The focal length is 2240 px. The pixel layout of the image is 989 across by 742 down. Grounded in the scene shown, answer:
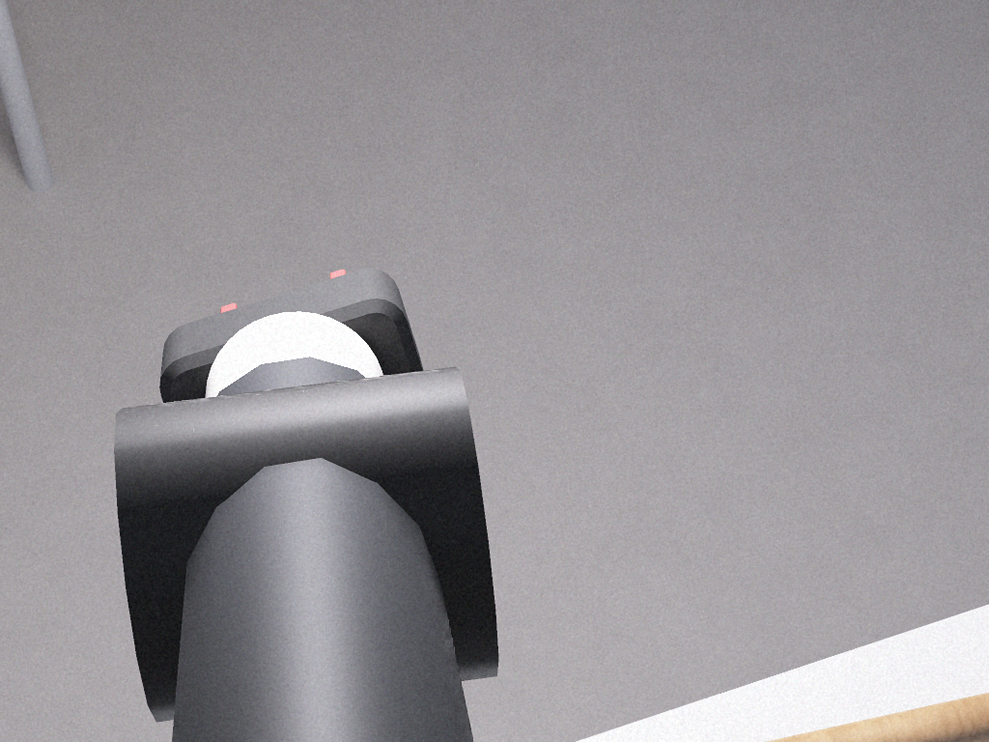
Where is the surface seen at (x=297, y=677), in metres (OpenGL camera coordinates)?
(-0.043, -0.067, -0.488)

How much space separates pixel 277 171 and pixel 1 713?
0.67 meters

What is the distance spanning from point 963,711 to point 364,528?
59.1cm

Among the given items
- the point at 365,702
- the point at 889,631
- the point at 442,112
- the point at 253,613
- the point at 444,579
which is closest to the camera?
the point at 365,702

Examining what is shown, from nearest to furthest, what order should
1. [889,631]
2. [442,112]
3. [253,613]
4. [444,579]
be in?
[253,613] → [444,579] → [889,631] → [442,112]

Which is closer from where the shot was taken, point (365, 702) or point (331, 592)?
point (365, 702)

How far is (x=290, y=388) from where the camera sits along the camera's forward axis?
665mm

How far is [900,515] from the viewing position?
2117 millimetres

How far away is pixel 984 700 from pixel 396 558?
602 mm

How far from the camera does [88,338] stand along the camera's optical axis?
7.380ft

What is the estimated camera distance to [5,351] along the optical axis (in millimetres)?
2242

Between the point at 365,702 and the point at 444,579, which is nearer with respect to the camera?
the point at 365,702

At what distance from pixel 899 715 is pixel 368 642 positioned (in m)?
0.64

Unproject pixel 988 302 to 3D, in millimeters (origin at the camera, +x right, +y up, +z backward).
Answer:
(499, 69, -2261)

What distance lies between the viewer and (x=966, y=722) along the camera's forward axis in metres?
1.09

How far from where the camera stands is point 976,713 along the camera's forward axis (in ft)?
3.60

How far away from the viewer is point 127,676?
2029 mm

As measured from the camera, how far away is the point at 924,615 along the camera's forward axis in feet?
6.74

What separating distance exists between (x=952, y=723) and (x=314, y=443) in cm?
55.9

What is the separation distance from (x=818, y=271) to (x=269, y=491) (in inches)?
68.13

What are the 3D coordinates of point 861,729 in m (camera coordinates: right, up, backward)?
(0.179, -0.175, -1.092)

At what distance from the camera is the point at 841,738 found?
108.9cm

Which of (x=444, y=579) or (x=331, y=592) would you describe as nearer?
(x=331, y=592)
